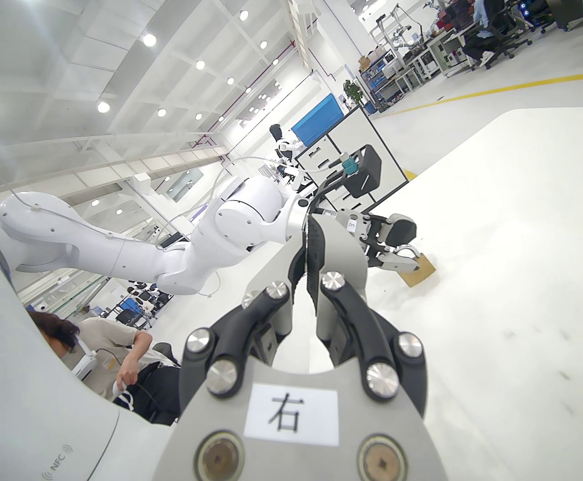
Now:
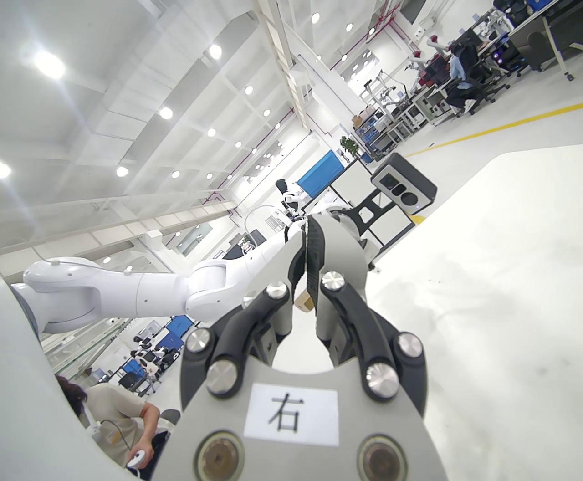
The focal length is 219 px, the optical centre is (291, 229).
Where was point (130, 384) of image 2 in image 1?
[127, 320]
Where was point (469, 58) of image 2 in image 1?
[495, 4]
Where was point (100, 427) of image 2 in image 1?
[95, 355]
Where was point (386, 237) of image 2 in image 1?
[378, 193]
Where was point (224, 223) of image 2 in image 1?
[216, 170]
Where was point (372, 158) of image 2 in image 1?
[376, 108]
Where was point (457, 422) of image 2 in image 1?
hidden
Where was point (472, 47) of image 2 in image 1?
out of view
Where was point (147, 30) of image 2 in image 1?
out of view
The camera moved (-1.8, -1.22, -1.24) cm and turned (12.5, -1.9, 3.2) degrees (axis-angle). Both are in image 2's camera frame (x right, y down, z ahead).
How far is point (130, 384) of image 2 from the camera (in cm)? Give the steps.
Same point in image 1: (127, 320)
Lens distortion: too large to triangulate
Estimated depth ≈ 433.3 cm
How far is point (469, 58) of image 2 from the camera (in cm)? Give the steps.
Same point in image 1: (495, 4)
Lens distortion: too large to triangulate
Estimated depth ≈ 334.0 cm
